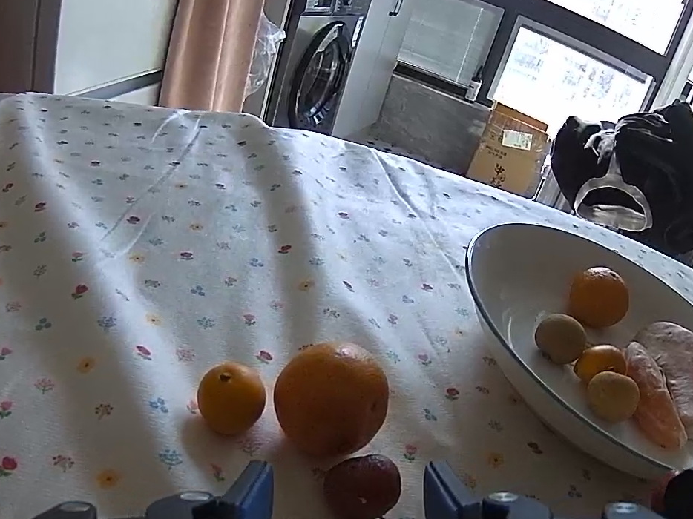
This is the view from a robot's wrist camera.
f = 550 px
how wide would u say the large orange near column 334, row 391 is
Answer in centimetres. 4.0 cm
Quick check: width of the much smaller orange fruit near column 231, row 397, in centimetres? 2.4 cm
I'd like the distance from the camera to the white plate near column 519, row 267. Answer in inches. 12.6 in
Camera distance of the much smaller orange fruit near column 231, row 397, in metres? 0.191 m
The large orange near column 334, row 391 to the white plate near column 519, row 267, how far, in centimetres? 18.3 cm
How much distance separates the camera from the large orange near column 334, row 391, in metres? 0.186 m
